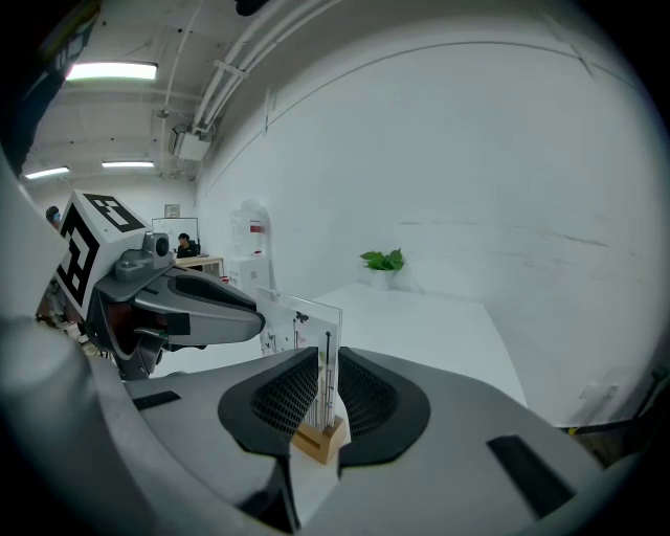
1. Guess how far the point at [472, 213] is from the lens.
A) 19.0 in
B) 8.9 in
A) 19.0 in
2. Estimate how far from the lens the point at [337, 133] is.
A) 30.2 in
B) 14.3 in
C) 6.8 in
A) 30.2 in
3. What's the depth to the point at [207, 204]?
A) 163.9 in
B) 98.3 in
B) 98.3 in
4. what is distance of the point at [194, 223] to the camera
A) 26.9 in
B) 125.4 in
C) 58.1 in
B) 125.4 in
5. Is the point at [205, 241] nearer the camera than the point at [438, 139], or is it the reverse?
A) the point at [438, 139]
B) the point at [205, 241]
A) the point at [438, 139]
6. Could you check if the point at [423, 159] is closer to the camera than 50 in?
A) No
B) Yes
B) Yes
